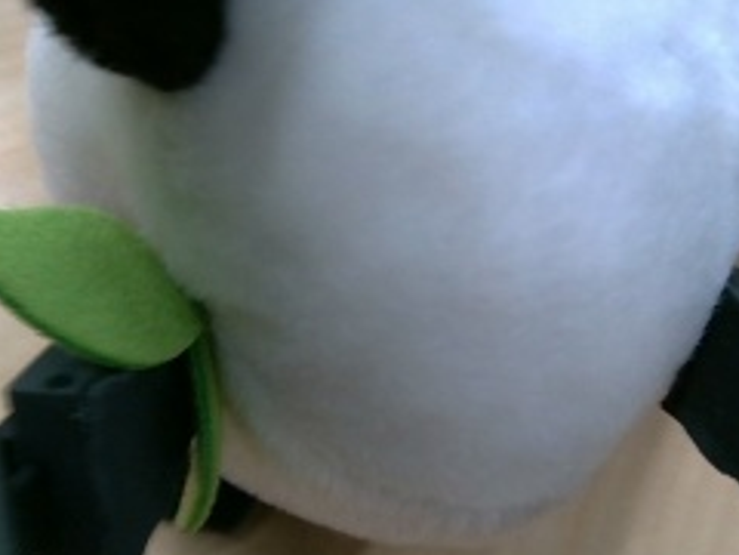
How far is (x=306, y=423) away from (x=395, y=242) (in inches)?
0.93

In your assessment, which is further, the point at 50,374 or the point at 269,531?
the point at 269,531

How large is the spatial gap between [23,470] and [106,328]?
0.02 metres

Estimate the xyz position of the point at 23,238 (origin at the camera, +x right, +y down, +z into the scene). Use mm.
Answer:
(-33, -4, 64)

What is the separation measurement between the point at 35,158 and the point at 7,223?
0.15m

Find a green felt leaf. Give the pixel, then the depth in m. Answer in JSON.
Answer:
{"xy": [66, 279], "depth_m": 0.066}

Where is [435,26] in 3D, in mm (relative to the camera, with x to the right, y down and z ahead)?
(6, -24, 64)

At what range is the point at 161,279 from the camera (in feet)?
0.24

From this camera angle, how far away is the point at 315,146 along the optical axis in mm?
68

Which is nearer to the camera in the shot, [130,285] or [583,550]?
[130,285]

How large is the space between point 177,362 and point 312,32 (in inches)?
1.66

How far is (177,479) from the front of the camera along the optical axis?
0.09 meters

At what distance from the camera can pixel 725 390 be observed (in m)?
0.09

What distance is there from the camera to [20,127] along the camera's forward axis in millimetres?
205

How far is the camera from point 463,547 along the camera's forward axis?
14.0 cm

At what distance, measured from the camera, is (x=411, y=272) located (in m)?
0.07

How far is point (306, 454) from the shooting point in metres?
0.08

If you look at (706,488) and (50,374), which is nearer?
(50,374)
